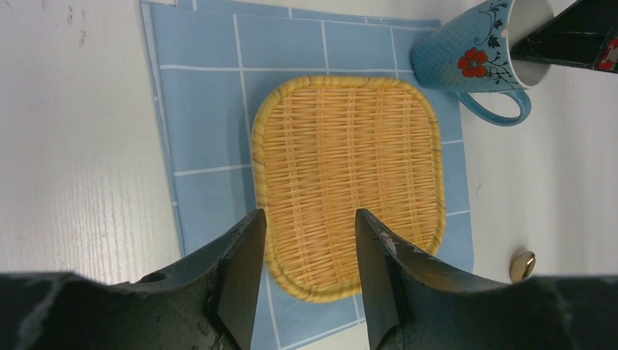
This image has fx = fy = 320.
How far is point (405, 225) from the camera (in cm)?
32.5
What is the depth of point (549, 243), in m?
0.451
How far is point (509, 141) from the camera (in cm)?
41.3
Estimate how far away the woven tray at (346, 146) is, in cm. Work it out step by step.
Real span ≈ 19.6 cm
Edge pixels: (341, 77), (356, 293)
Span in pixels = sqrt((356 - 341)^2 + (293 - 77)^2) = 217 px
Distance = focal length * real span / span in pixels = 320 * 19.6 / 217 = 28.9 cm
